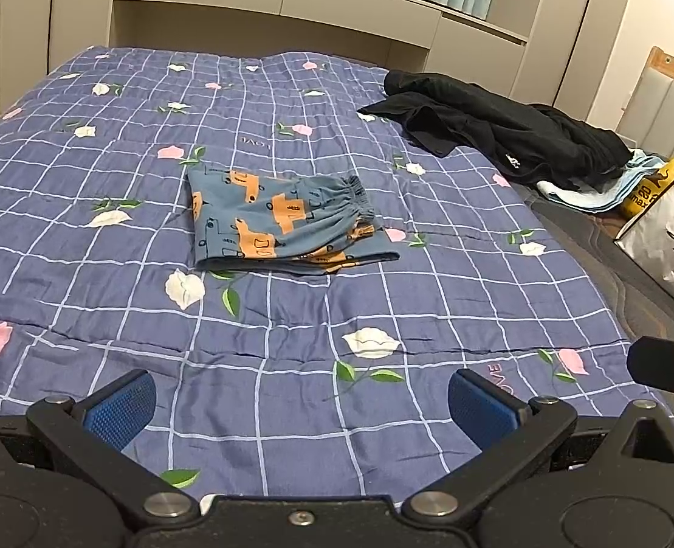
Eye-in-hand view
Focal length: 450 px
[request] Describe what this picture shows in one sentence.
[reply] A gripper faces a bed with a blue-purple checked floral cover, on which lie a patterned blue and orange garment and, at the upper right, some black clothing.
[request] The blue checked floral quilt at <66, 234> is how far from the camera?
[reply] 0.435m
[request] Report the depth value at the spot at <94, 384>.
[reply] 0.302m
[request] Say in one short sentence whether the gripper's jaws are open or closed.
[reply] The gripper's jaws are open.
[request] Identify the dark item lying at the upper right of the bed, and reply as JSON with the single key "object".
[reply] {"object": "black clothing"}
